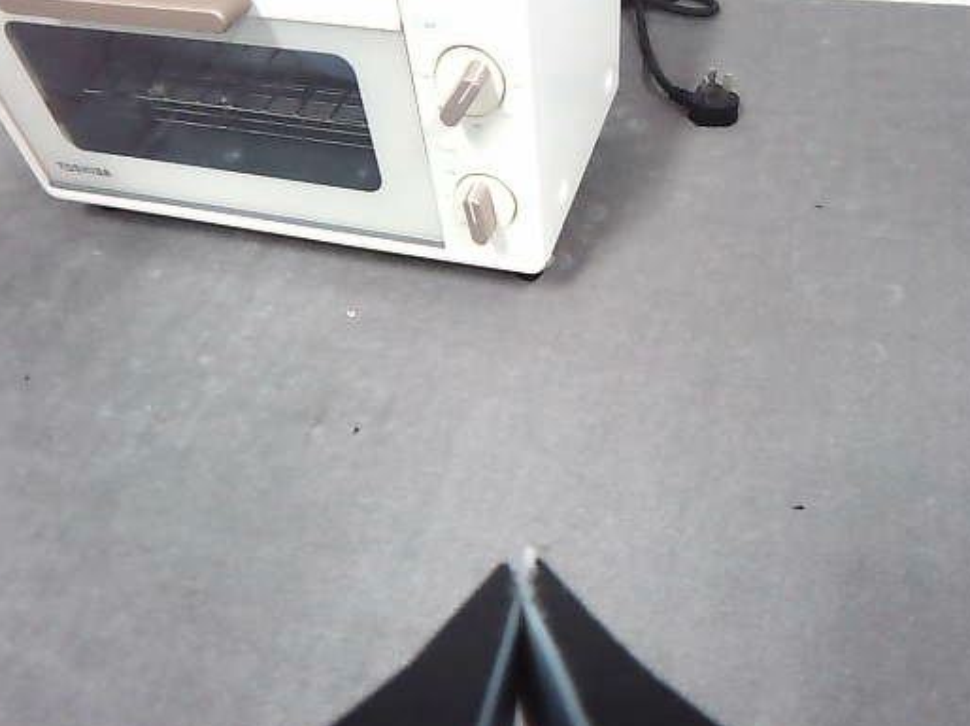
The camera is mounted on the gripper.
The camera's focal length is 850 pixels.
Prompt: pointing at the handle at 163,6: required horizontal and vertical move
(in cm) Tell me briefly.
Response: Just 17.5 centimetres left and 10.8 centimetres up.

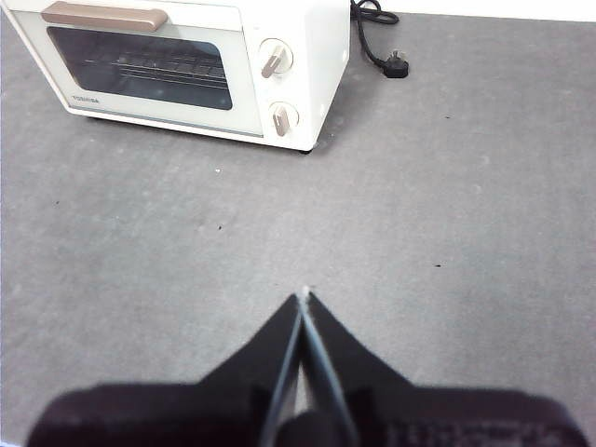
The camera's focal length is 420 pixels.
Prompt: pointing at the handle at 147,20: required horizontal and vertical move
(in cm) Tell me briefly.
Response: Just 15.1 centimetres left and 10.6 centimetres up.

